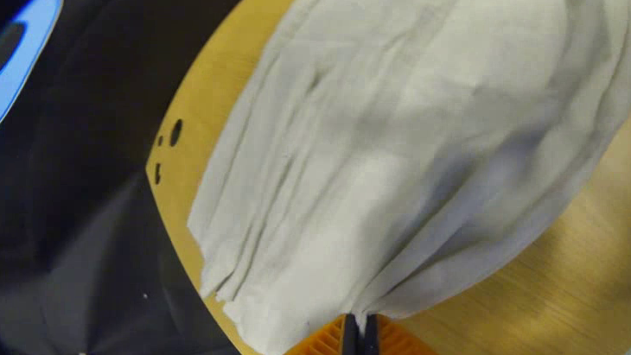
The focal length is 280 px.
[request] checking depth order, pixel (438,252) or pixel (213,51) nearer the camera?
[reply] pixel (438,252)
[request] checking depth order, pixel (133,263) or pixel (396,341) nearer the camera?
[reply] pixel (396,341)
[request] checking depth order, pixel (175,332) or pixel (590,129) nearer the camera?
[reply] pixel (590,129)
[request] please estimate depth for pixel (346,187)
[reply] approx. 18.5 centimeters
